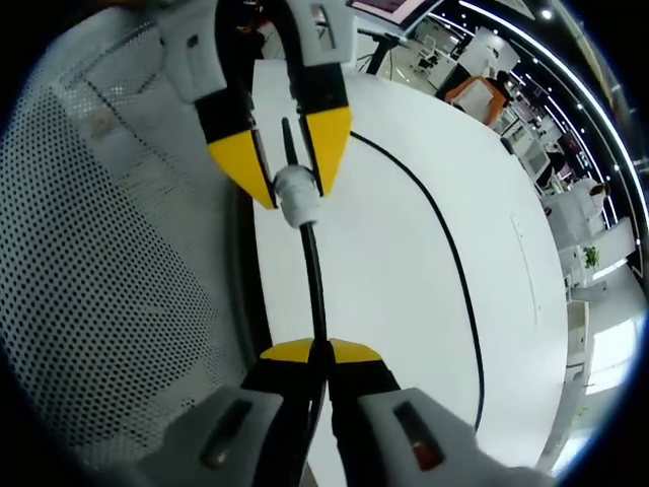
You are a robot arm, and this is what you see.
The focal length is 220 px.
- Estimate depth: pixel (280,81).
- Roughly 0.293 m.
- What is the distance between pixel (246,141) and pixel (279,138), measured point to point?
- Roughly 0.188 m.
- How much distance separates the camera from pixel (227,227)?
- Roughly 0.190 m.
- Tell me the distance from the camera to pixel (210,176).
- Roughly 0.198 m.
- How far is pixel (474,161) beyond pixel (256,102) as seen from the camera?
- Roughly 0.142 m.
- What's the z-distance of pixel (279,138) from the camera?
- Roughly 0.241 m.
- In this picture, how far from the camera is pixel (246,141)?
- Roughly 0.078 m.
- Checking: how far is pixel (210,176) from pixel (227,227)?
- Roughly 0.065 m.
